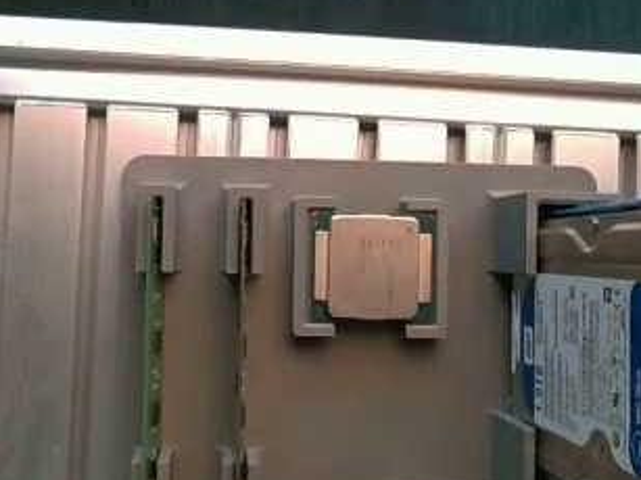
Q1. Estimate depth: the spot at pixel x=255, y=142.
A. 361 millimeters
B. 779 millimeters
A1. A. 361 millimeters

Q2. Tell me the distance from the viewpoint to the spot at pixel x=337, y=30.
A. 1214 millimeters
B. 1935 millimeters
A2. A. 1214 millimeters

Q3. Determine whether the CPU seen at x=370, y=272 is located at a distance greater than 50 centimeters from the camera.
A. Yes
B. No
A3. B. No

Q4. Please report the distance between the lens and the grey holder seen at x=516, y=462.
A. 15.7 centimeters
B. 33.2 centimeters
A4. B. 33.2 centimeters

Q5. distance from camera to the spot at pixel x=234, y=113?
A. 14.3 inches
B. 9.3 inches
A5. A. 14.3 inches

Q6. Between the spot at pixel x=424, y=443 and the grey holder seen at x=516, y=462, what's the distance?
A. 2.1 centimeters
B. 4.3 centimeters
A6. B. 4.3 centimeters

